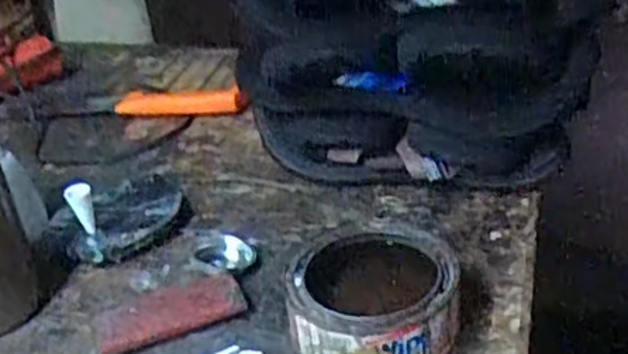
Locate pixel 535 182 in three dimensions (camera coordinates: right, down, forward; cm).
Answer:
(17.0, 0.4, 62.1)

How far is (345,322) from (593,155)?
0.891 feet

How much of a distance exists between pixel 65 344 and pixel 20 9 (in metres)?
0.517

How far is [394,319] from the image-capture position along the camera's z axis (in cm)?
46.2

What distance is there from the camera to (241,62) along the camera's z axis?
682 mm

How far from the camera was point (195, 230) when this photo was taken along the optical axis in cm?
63.3

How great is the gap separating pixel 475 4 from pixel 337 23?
0.313ft

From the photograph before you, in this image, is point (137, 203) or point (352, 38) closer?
point (352, 38)

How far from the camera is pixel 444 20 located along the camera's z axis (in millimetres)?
578

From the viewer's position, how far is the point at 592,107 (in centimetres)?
61.0

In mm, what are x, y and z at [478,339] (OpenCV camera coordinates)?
(101, 100, 500)

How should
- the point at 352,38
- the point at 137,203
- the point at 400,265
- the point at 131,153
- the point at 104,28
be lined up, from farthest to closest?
the point at 104,28 → the point at 131,153 → the point at 137,203 → the point at 352,38 → the point at 400,265

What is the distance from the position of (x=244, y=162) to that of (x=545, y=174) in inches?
9.83

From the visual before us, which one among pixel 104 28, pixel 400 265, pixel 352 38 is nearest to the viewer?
pixel 400 265

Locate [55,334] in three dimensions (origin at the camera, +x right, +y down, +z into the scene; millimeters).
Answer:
(-164, 102, 548)

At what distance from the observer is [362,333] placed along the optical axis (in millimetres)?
459

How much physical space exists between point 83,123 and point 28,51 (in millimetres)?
120

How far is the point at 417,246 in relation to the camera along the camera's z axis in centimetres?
53.0

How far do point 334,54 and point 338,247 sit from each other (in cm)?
14.7

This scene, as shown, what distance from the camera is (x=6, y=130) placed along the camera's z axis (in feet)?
2.686

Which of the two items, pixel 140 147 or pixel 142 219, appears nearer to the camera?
pixel 142 219

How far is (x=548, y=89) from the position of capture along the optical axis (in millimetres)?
588

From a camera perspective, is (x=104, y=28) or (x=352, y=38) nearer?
(x=352, y=38)
